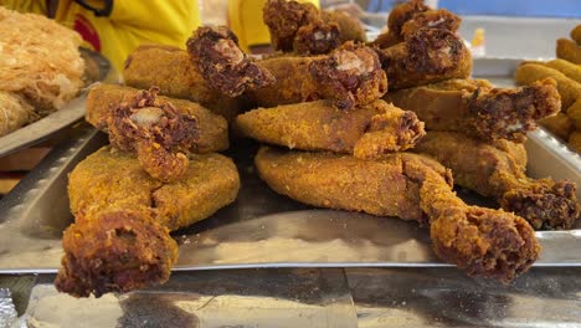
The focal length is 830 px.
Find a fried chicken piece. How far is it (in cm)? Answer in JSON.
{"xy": [406, 200], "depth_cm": 42.2}
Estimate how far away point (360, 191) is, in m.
0.43
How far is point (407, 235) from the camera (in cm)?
41.0
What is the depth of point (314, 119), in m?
0.45
